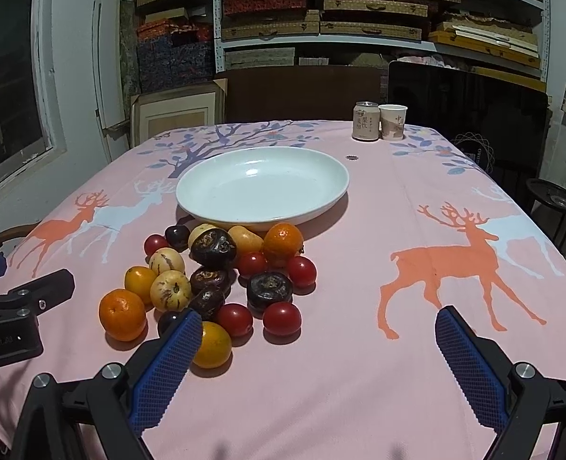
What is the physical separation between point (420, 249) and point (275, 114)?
135.9 centimetres

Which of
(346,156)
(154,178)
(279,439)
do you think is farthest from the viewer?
(346,156)

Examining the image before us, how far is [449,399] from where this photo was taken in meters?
0.162

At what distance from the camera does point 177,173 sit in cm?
54.9

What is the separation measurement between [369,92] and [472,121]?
22.99 inches

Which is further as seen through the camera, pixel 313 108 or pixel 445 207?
pixel 313 108

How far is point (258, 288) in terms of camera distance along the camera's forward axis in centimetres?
25.9

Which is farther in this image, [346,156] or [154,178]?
[346,156]

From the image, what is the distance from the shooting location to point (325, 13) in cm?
120.2

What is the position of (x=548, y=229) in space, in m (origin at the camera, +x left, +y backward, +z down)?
(-1.542, -1.174, -0.003)

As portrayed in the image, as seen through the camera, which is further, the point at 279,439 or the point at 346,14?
the point at 346,14

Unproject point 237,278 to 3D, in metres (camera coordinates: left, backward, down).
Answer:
(0.048, -0.300, 0.050)

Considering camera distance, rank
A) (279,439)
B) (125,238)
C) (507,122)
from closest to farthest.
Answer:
(279,439) → (125,238) → (507,122)

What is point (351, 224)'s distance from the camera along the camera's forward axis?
369 millimetres

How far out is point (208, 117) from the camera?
1505 millimetres

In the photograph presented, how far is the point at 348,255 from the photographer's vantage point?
1.045 ft

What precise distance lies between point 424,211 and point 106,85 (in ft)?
5.949

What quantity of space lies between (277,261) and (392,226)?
16.5 cm

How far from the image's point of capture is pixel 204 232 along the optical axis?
0.979 ft

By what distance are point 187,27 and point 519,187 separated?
243.3 cm

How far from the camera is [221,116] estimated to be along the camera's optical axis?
1.495 m

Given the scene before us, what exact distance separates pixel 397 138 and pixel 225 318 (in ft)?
2.034

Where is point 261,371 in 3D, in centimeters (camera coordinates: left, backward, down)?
(1.9, -20.9, 11.0)
